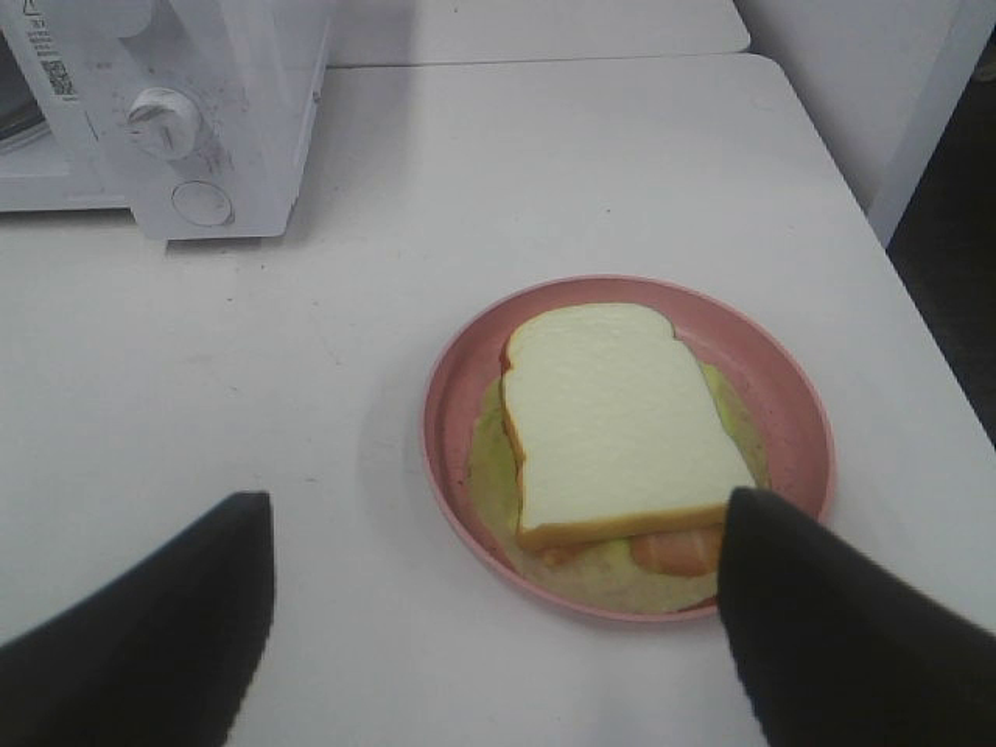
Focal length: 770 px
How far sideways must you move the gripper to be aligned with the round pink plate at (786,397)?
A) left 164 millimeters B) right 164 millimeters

B

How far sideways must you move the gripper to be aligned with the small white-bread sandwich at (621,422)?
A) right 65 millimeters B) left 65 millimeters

A

